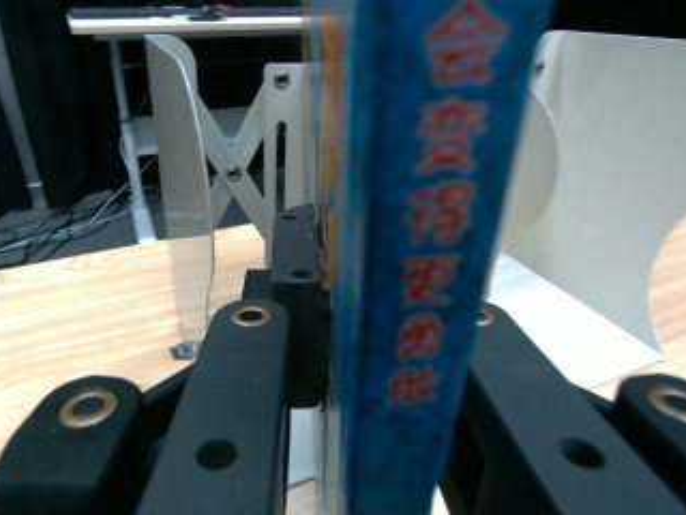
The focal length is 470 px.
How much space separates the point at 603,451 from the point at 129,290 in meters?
0.33

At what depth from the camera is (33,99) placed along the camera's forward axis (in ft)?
5.04

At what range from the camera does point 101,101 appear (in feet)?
5.58

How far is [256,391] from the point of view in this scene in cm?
6.1

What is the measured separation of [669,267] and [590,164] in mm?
149

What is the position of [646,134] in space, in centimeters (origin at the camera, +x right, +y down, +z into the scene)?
(17.8, -7.3, 28.8)

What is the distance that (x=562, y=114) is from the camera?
33.5 cm

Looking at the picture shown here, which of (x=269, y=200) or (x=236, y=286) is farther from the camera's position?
(x=236, y=286)

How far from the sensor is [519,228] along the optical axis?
27.8 cm

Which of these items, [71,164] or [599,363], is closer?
[599,363]

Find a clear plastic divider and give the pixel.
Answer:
(185,215)

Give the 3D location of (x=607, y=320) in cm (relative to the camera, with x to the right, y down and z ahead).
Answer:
(17.9, 4.3, 33.0)

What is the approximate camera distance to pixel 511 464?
0.186 ft

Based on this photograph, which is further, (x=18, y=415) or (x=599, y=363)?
(x=599, y=363)

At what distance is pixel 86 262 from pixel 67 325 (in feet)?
0.26

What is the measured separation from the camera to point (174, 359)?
0.905 feet

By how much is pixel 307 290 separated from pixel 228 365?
26 millimetres

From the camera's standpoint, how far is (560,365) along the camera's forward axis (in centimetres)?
29.0
